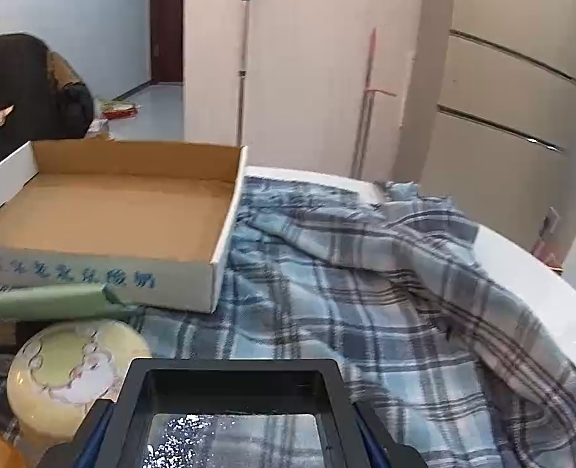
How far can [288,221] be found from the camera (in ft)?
1.154

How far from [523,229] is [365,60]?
882 millimetres

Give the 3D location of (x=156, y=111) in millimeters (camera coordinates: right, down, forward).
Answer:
(-1097, -1103, 3234)

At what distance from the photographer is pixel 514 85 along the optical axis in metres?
1.050

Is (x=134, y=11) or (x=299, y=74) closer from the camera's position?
(x=299, y=74)

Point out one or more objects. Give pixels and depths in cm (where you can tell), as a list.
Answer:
- blue plaid shirt [391, 325]: 26.6 cm
- dark coat [2, 91]: 114.4 cm
- black-framed rectangular magnifier [233, 452]

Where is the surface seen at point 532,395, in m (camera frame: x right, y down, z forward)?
(0.151, 0.087, 0.192)

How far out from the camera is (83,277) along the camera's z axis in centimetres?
22.8

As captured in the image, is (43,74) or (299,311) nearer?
(299,311)

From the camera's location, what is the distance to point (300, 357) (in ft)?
0.744

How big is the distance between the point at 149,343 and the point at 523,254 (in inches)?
15.55

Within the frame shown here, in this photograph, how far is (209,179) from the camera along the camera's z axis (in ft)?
1.275

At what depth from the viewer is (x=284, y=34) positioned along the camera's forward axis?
149.3 centimetres

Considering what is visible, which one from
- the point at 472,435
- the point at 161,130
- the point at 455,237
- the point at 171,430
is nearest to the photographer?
the point at 171,430

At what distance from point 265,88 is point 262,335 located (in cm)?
153.4

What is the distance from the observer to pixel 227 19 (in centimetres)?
147.4

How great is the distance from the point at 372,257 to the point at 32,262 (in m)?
0.240

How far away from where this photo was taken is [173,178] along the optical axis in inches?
15.20
